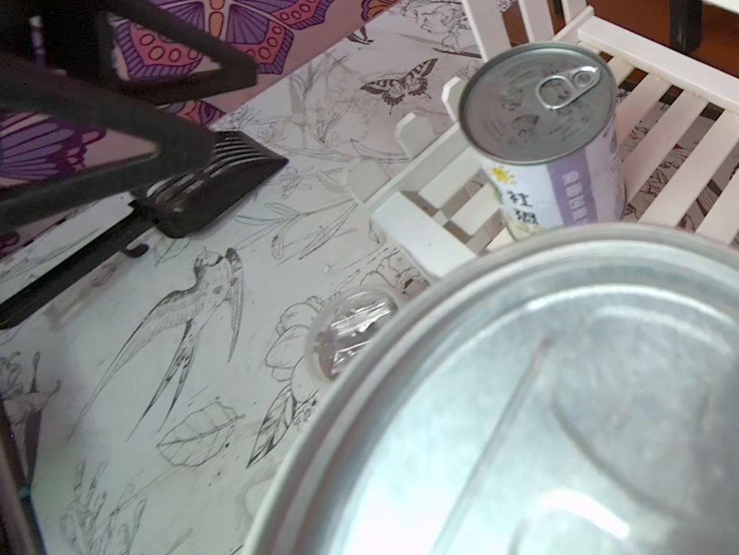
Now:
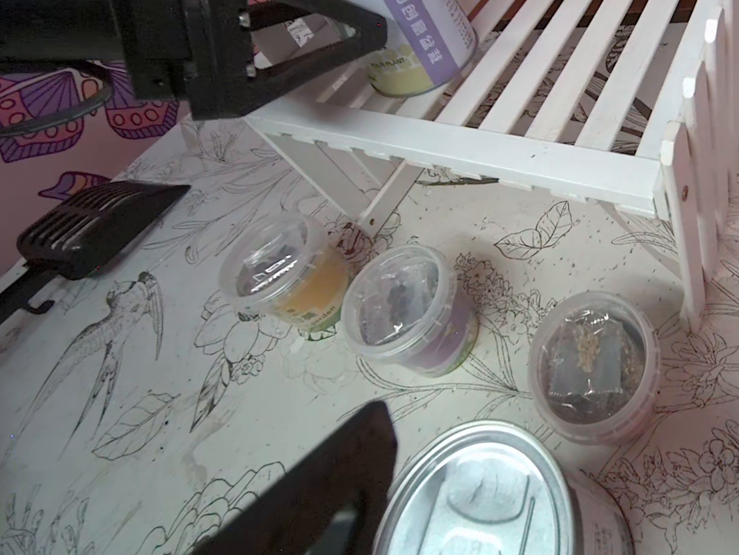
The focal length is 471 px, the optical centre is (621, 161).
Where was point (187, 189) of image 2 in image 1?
[284, 163]
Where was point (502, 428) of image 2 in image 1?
out of view
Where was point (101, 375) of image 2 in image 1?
[177, 357]
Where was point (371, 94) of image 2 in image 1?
[502, 229]
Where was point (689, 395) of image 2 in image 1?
out of view
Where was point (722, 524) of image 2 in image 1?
out of view
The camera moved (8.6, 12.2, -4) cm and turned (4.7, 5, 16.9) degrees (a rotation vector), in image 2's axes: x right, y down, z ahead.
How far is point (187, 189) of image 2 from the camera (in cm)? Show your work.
Match in image 1: (284, 163)
Lens distortion: small
With the camera's turn undone = (284, 163) rotated by (-4.7, -5, -16.9) degrees = (236, 315)
Parallax in y = 315 - 189 = 126 px
Pixels from centre = 315 - 161 = 154 px
Depth = (focal length * move down - pixels from centre * move ahead) / parallax = (471 * 12.2 - 154 * (-4)) / 126 = (5746.2 - (-616)) / 126 = 6362.2 / 126 = 50.5 cm
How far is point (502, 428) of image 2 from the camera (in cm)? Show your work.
Match in image 1: out of view, so can't triangulate
Depth: about 17.8 cm
